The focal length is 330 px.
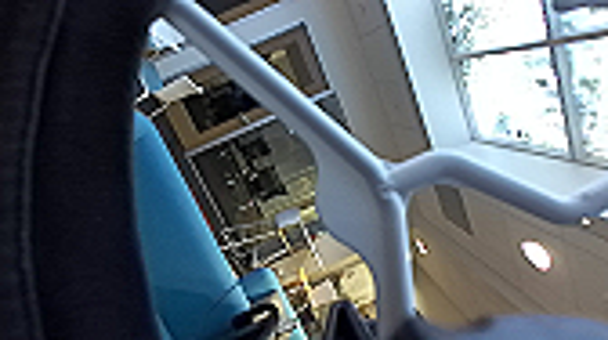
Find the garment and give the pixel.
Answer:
(56,182)

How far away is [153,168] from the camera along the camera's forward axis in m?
1.20

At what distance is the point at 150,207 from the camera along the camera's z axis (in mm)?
1216

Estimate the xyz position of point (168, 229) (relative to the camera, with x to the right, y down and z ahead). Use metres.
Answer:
(-0.504, 0.195, 1.244)

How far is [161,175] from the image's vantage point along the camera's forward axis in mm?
1217

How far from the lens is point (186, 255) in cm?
127.6

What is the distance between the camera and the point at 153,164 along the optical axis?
47.38 inches

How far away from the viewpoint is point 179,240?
1.26 meters

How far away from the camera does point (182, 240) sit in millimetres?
1264

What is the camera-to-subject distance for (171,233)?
125.0cm

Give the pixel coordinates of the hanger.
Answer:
(363, 182)
